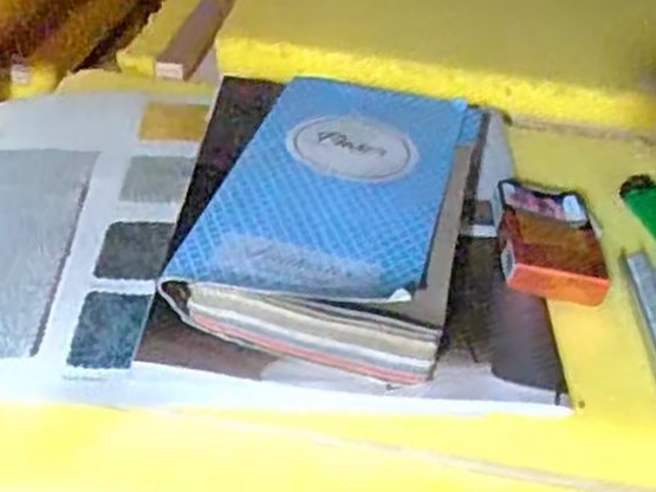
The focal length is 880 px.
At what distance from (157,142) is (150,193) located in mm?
60

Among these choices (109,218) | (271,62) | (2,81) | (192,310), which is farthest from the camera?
(2,81)

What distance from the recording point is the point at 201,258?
42.0 cm

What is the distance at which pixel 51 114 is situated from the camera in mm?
618

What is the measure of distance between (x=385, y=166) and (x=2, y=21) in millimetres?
618

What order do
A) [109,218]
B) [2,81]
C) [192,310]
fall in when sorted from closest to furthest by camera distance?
[192,310] → [109,218] → [2,81]

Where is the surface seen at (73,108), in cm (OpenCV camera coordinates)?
(-18.1, -9.8, 62.6)

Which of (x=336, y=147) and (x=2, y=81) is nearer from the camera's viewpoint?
(x=336, y=147)

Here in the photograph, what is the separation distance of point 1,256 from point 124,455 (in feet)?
0.483

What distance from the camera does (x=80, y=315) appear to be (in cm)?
44.0

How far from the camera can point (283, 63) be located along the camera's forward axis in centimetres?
67.2

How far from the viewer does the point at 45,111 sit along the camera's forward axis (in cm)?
62.3

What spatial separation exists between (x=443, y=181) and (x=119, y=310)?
7.54 inches

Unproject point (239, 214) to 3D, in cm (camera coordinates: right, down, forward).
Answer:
(-4.5, -1.6, 45.1)

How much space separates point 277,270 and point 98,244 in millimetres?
125

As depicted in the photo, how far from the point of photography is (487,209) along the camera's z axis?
0.527 meters

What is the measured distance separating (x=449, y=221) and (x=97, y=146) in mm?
240

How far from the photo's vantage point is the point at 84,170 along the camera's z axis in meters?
0.543

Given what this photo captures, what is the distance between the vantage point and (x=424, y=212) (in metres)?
0.469

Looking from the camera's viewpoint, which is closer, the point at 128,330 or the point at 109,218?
the point at 128,330

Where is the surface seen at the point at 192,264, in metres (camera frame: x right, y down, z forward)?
(-0.065, 0.009, 0.417)

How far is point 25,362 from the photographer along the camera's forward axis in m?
0.414

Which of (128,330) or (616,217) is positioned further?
(616,217)
